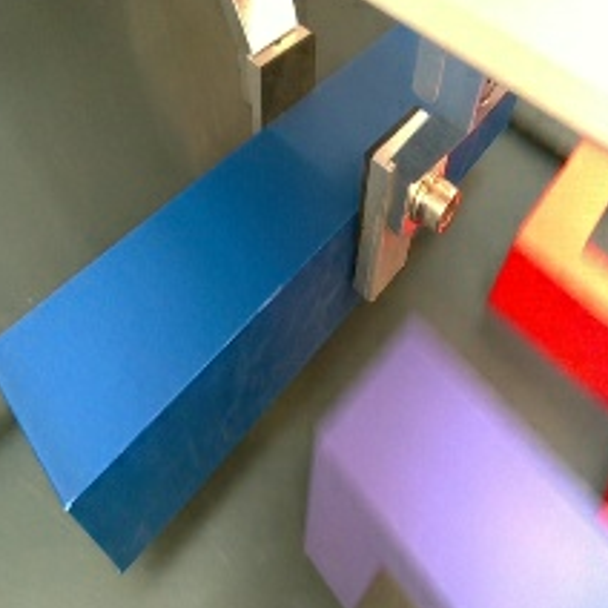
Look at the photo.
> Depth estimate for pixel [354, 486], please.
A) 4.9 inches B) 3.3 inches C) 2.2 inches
B
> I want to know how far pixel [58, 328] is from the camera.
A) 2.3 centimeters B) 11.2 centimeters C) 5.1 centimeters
B
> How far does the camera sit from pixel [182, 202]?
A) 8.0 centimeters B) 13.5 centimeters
B
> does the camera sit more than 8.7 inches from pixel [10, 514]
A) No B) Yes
A
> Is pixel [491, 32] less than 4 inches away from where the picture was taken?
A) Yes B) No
A
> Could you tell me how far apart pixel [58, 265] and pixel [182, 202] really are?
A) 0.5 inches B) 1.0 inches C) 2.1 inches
C
